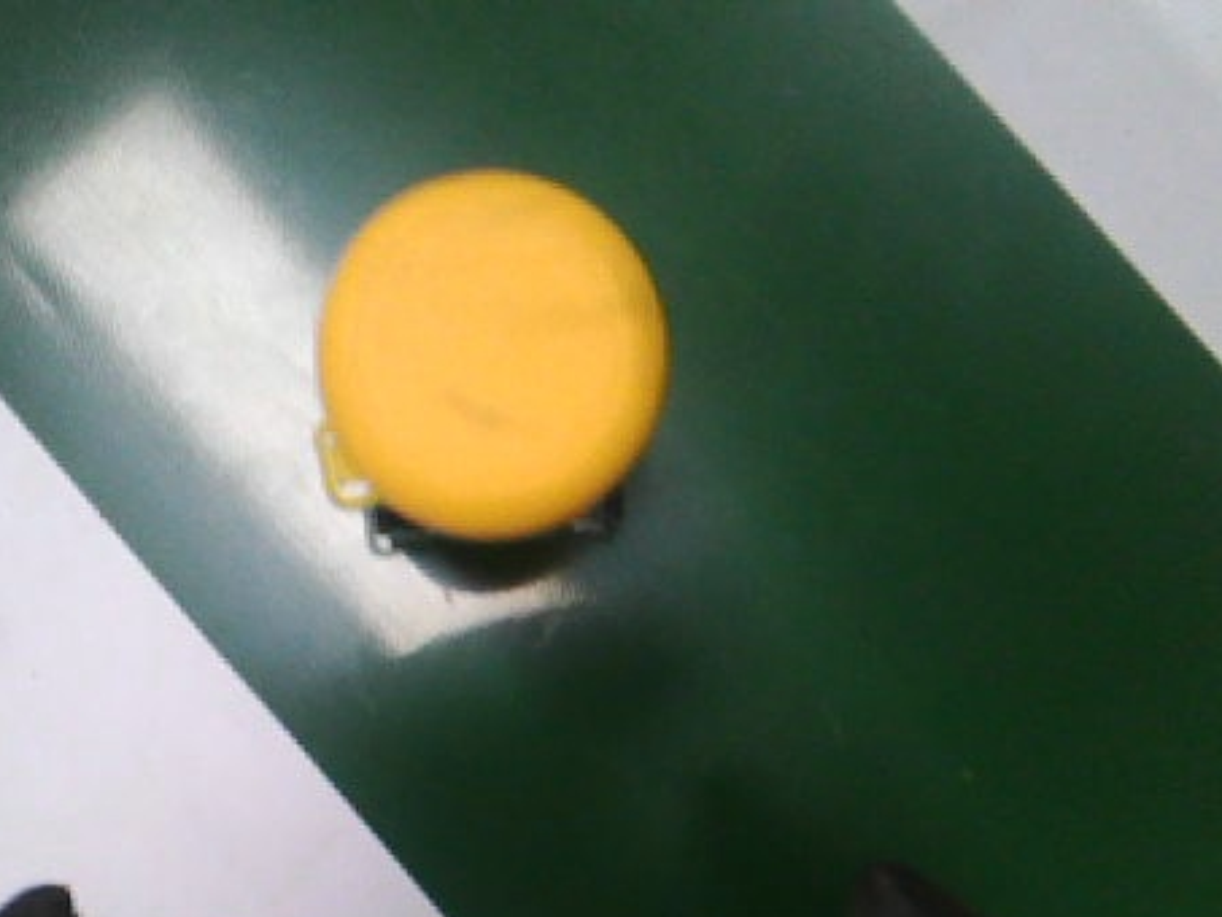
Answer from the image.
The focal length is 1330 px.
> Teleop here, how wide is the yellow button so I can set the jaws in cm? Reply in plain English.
I'd put it at 3.8 centimetres.
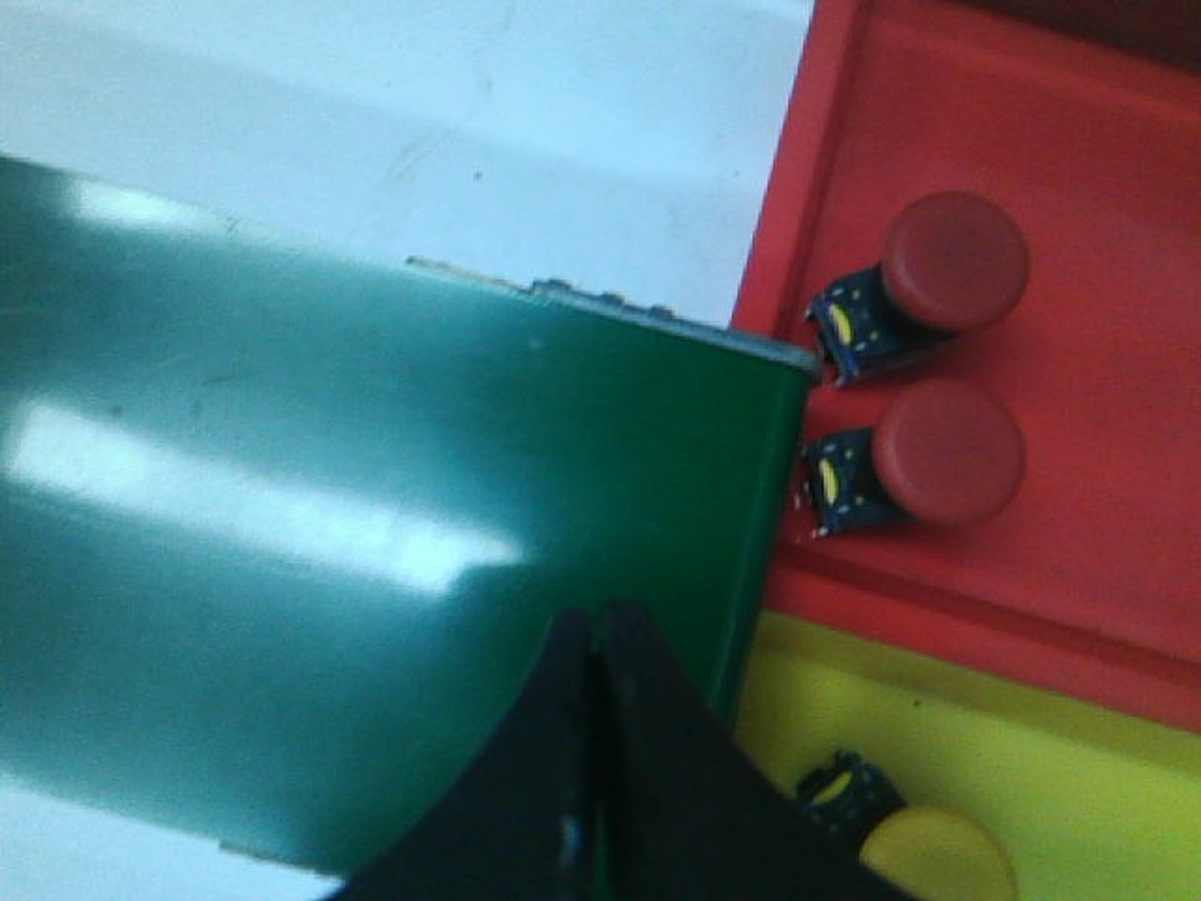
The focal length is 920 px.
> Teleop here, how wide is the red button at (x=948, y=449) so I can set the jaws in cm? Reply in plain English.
I'd put it at 3.7 centimetres.
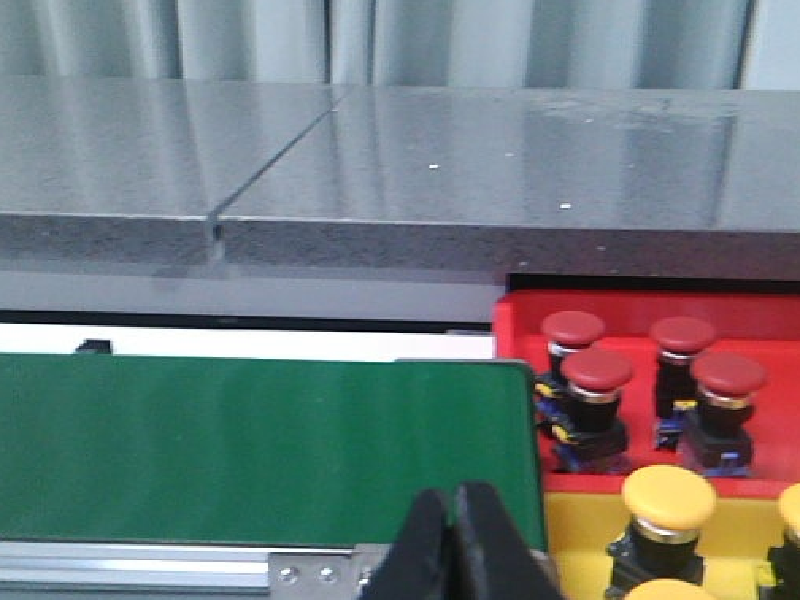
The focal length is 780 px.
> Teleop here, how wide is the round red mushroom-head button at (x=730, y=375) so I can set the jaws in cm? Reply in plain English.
I'd put it at 3.7 centimetres.
